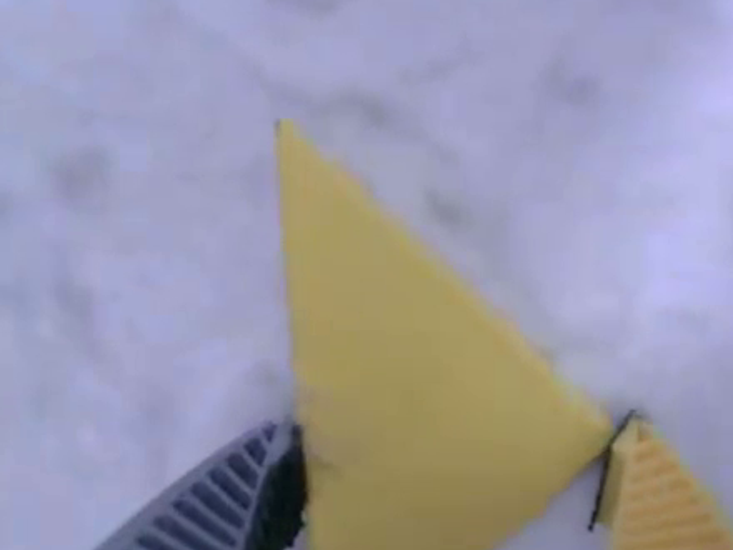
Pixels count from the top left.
Of the pair point 550,530 and point 292,2, the one farther out is point 550,530.
Relative to the camera, the yellow triangle located at 393,357 sits at a depth of 0.116 meters.
Straight-line distance, the yellow triangle located at 393,357 to point 159,55: 0.055 meters.
The camera depth at point 272,235 is 0.112 meters.
In camera coordinates, point 189,360 has a depth of 0.118 meters.
Along the camera's viewing axis, point 492,222 is 0.112 meters out.
